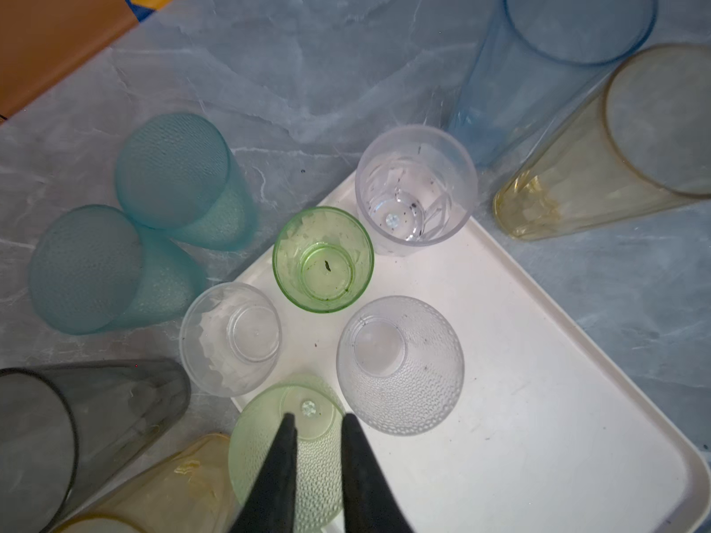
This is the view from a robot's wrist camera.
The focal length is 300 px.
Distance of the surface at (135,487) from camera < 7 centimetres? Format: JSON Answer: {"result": false}
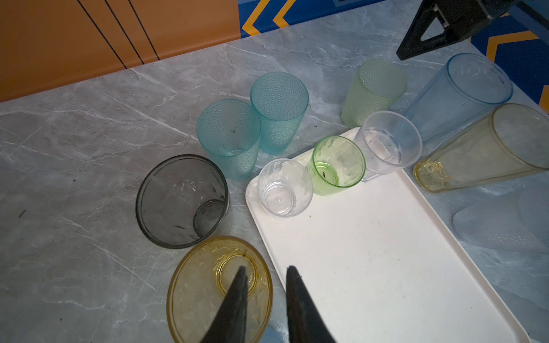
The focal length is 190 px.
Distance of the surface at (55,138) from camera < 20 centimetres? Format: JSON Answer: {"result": false}
